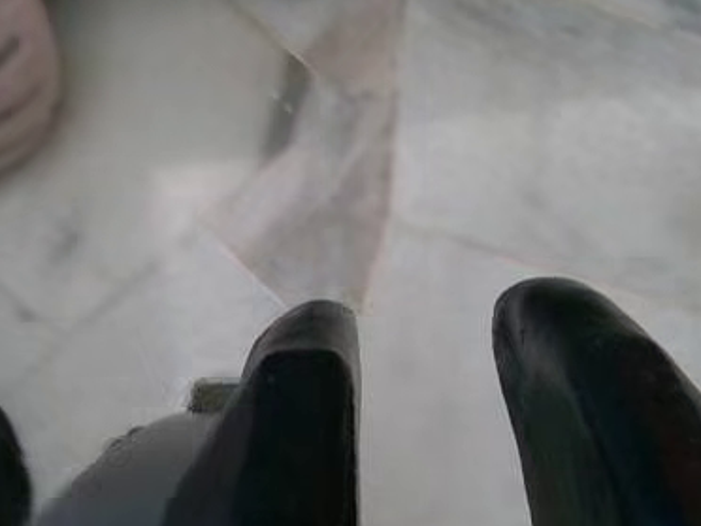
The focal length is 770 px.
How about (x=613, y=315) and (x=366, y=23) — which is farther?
(x=366, y=23)

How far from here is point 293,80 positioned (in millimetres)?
659

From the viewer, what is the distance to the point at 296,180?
25.83 inches

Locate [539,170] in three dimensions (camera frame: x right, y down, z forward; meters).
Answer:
(0.162, -0.081, 0.667)

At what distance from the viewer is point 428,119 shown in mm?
664

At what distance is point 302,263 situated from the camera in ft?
2.142

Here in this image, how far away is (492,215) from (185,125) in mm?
276

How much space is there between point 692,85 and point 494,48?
176 millimetres

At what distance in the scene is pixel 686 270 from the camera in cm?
67.1

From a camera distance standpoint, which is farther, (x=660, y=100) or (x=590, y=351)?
(x=660, y=100)

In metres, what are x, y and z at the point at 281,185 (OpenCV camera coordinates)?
(-0.061, -0.068, 0.655)

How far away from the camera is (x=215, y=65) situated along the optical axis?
25.87 inches

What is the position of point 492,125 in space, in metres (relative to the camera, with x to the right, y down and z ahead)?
(0.122, -0.120, 0.666)

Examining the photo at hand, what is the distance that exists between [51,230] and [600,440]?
0.640m

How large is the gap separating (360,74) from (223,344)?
0.261m

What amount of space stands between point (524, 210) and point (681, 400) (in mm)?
612

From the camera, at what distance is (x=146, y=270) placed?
64.4cm

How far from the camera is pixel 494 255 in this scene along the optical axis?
662 millimetres

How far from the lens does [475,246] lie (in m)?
0.662

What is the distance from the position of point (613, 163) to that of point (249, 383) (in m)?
0.651

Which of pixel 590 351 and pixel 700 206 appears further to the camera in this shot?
pixel 700 206
